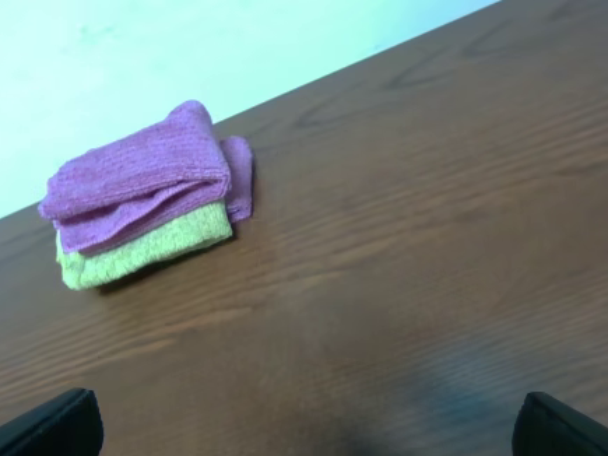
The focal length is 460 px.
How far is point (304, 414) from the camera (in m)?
0.257
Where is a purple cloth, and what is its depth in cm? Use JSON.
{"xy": [146, 179], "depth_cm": 35.4}
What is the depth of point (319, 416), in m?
0.254
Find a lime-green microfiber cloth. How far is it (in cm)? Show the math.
Position in the image: (197, 230)
Opposite edges: (61, 263), (231, 228)
Size in the image = √((231 - 61)² + (263 - 228)²) = 174 px
Real size ≈ 14.1 cm
Distance = focal length · real size / size in the image = 460 · 14.1 / 174 = 37.3 cm
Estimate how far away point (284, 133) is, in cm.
51.4
